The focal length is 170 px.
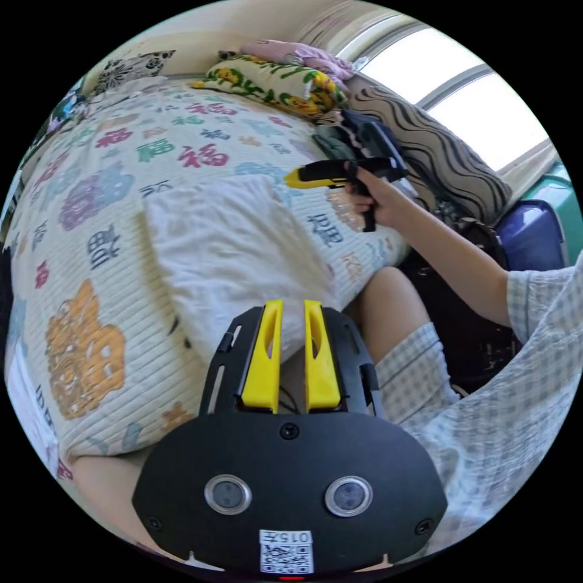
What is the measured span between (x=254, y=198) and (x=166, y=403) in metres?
0.400

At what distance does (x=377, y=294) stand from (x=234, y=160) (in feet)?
1.671

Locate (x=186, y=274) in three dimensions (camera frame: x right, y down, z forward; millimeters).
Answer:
(-161, -36, 228)

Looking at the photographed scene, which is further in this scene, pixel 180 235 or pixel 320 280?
pixel 320 280

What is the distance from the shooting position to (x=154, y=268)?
0.206 meters

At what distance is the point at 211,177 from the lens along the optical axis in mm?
293

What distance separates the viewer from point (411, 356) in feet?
0.910

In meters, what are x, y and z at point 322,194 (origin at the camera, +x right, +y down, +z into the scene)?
(0.089, -0.309, 0.454)

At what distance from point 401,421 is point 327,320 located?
27.8 centimetres

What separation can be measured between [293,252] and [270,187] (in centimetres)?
18.8

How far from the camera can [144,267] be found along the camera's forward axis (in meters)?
0.198

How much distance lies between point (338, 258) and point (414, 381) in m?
0.309

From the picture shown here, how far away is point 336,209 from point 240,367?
51.0 cm

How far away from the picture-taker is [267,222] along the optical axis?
321 mm

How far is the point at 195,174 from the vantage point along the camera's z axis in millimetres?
277

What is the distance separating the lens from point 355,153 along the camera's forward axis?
58.0 cm

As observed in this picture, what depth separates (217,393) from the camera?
0.061 meters

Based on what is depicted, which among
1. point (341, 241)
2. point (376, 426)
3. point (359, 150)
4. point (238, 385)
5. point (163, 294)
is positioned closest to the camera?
point (376, 426)

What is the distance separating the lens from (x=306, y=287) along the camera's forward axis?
320 mm

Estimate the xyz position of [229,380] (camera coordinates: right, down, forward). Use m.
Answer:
(-0.028, 0.036, 0.067)

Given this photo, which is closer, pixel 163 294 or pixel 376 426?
pixel 376 426

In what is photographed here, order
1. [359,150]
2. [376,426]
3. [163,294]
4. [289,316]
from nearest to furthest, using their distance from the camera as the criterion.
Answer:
[376,426] → [163,294] → [289,316] → [359,150]

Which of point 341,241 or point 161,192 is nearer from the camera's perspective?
point 161,192
